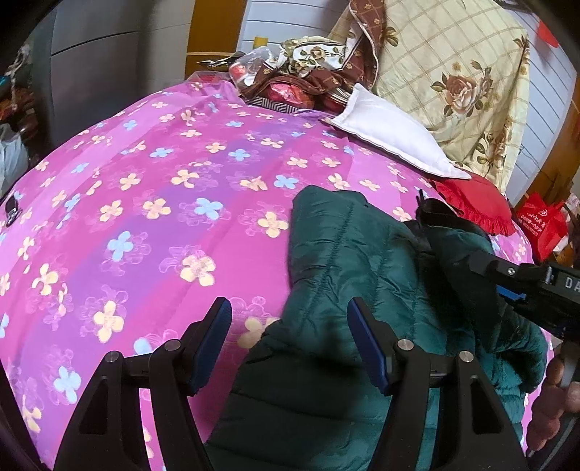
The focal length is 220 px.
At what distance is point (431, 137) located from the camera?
563 millimetres

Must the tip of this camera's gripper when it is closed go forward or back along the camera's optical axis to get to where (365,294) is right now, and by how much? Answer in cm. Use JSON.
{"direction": "forward", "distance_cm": 4.6}

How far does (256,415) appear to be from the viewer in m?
0.118

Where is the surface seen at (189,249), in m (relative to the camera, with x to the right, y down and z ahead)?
(-0.109, 0.007, 0.225)

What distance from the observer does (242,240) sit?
25.0cm

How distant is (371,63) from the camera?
1.942 ft

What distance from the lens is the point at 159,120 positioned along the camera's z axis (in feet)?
1.281

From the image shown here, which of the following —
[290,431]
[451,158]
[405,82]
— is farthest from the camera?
[451,158]

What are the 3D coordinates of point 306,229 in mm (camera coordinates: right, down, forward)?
(15, -13, 212)

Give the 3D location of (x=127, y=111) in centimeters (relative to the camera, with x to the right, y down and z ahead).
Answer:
(-44.7, -36.4, 40.8)

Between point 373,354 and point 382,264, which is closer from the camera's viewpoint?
point 373,354

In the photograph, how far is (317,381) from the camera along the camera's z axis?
0.141 m

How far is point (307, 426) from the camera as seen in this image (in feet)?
0.384

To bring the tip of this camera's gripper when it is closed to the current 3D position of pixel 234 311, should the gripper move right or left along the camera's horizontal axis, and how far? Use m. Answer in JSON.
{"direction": "left", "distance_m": 0.051}

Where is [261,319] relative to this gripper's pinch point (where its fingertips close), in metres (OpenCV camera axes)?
(-0.026, 0.036, 0.065)

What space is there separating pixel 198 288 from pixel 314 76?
783 mm

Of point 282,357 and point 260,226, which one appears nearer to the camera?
point 282,357

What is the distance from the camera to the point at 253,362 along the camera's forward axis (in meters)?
0.147

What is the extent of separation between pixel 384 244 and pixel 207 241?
0.191 m

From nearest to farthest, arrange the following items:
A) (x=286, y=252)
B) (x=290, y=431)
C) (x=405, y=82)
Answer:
(x=290, y=431), (x=286, y=252), (x=405, y=82)

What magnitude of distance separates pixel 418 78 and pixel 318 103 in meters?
0.442

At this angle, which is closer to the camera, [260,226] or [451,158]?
[260,226]

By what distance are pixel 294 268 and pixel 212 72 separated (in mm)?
886

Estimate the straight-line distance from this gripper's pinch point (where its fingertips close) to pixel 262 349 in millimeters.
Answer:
55

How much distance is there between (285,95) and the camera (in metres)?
0.637

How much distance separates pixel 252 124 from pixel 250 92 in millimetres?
302
